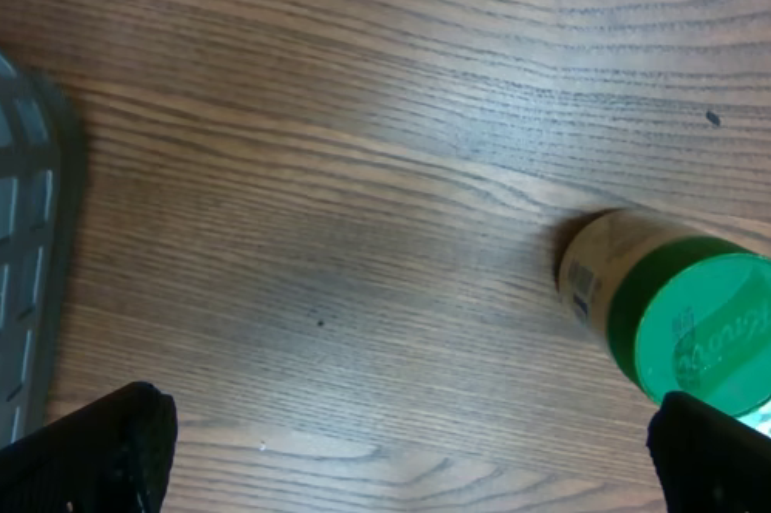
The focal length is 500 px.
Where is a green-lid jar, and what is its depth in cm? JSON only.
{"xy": [692, 305], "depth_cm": 17.5}
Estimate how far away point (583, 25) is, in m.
0.231
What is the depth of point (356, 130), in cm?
23.7
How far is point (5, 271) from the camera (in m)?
0.175
